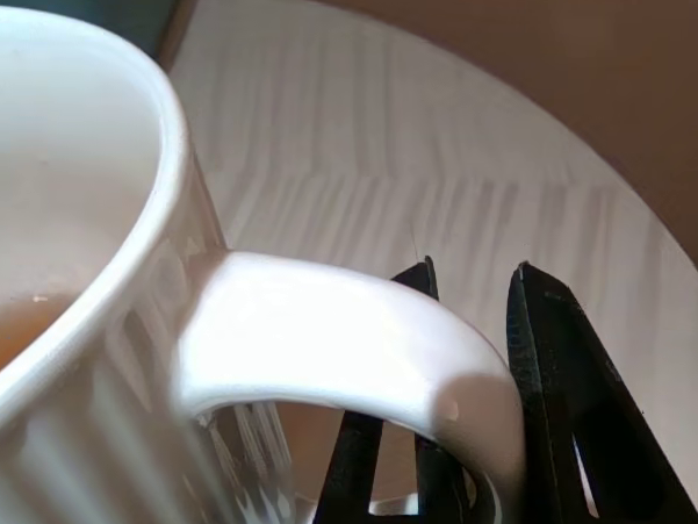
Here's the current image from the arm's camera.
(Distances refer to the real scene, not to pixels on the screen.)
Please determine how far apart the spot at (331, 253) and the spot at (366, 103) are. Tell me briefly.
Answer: Approximately 3 in.
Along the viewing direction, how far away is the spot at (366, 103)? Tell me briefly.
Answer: The depth is 14 in.
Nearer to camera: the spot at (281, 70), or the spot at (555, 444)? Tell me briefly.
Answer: It looks like the spot at (555, 444) is nearer.
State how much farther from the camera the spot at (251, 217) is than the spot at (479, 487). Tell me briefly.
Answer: Approximately 9 in.
